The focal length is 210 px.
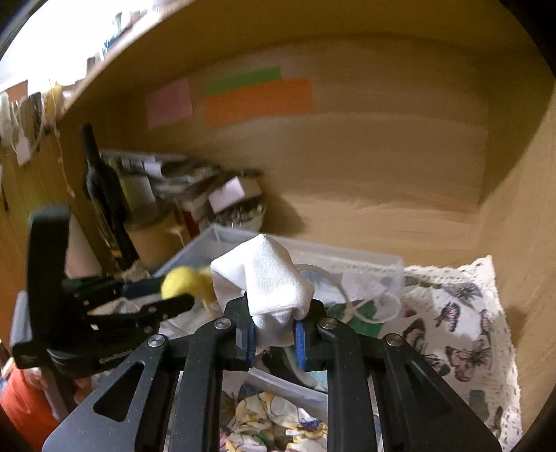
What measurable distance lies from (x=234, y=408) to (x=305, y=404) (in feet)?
0.218

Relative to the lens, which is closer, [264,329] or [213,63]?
[264,329]

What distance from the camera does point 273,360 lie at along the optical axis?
7.04 inches

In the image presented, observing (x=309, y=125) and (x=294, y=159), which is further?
(x=294, y=159)

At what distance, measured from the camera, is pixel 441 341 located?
0.159m

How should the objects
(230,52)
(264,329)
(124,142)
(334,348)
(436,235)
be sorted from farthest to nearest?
(124,142), (436,235), (230,52), (264,329), (334,348)

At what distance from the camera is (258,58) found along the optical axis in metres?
0.265

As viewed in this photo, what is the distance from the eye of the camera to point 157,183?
32.5cm

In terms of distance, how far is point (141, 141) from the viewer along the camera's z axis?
42.9cm

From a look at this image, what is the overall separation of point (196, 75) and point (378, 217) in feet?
1.403

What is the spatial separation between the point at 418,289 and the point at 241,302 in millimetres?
246

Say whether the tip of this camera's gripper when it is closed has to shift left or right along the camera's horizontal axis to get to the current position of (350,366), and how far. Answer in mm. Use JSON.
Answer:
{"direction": "right", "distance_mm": 24}

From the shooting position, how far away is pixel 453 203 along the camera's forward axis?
0.275 metres

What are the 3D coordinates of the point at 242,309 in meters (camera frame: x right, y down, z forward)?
(-0.013, 0.035, 0.091)

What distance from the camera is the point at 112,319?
110 mm

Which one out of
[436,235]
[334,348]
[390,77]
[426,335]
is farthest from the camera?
[436,235]

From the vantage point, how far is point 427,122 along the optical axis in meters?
0.232

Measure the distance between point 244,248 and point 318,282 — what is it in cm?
18.8

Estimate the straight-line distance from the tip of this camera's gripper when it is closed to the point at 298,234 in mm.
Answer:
300

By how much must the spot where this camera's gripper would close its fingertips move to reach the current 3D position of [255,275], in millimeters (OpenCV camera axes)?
(-9, -15, -26)

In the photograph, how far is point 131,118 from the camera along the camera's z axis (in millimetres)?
398

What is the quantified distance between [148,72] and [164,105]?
135 millimetres

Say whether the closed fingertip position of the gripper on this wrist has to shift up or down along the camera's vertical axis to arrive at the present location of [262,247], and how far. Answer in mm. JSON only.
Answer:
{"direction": "up", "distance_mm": 28}

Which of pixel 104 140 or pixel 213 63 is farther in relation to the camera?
pixel 104 140

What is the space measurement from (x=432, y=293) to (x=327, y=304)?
146 millimetres

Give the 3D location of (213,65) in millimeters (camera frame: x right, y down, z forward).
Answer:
(-106, -296, 289)

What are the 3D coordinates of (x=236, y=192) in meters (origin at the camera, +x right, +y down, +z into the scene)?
(-0.059, -0.063, 0.340)
